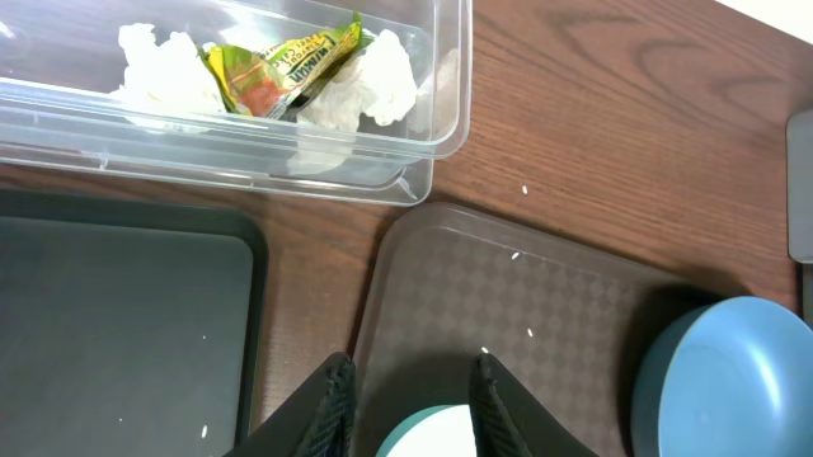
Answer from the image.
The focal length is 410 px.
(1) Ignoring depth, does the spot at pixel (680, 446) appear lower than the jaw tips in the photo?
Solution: Yes.
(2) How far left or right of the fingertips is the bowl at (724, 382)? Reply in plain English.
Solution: About 275mm to the right, I think.
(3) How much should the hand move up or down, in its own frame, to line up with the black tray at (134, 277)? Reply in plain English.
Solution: The gripper should go 59mm down.
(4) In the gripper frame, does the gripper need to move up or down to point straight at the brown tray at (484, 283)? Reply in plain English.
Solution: The gripper should go down.
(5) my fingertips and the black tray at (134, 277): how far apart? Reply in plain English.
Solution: approx 216mm
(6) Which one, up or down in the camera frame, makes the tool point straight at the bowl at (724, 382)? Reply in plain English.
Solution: Nudge it down.
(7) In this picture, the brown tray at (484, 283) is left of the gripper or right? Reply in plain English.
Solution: I'm going with right.
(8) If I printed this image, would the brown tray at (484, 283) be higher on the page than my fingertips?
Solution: Yes.
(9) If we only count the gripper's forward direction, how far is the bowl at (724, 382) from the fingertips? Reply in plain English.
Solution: 191mm ahead.
